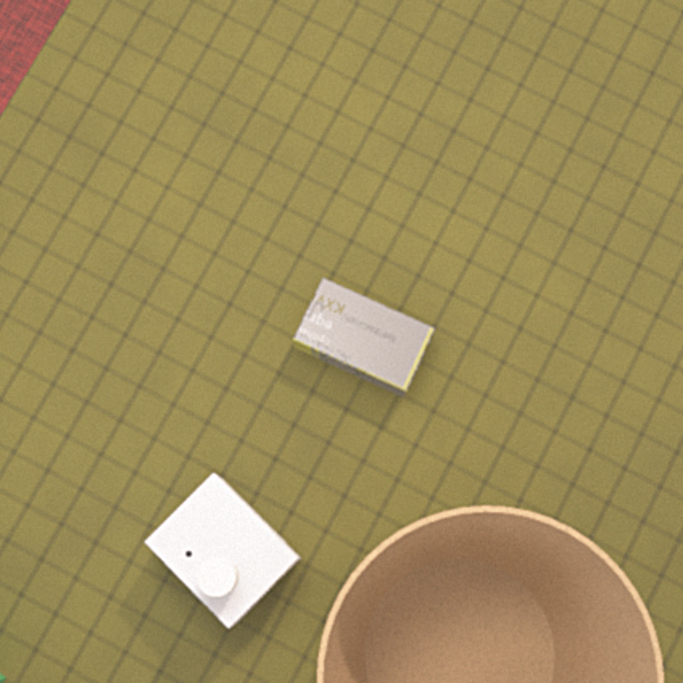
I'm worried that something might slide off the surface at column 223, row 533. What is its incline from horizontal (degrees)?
0°
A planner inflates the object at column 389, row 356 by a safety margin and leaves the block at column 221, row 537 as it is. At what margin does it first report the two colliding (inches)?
3 inches
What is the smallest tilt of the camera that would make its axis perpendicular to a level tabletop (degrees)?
11°
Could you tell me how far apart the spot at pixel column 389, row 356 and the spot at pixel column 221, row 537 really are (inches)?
5 inches
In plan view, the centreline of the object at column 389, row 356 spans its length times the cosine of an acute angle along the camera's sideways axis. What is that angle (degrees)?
25°
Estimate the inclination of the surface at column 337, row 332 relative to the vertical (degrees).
90°
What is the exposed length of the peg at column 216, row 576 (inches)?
1 inch
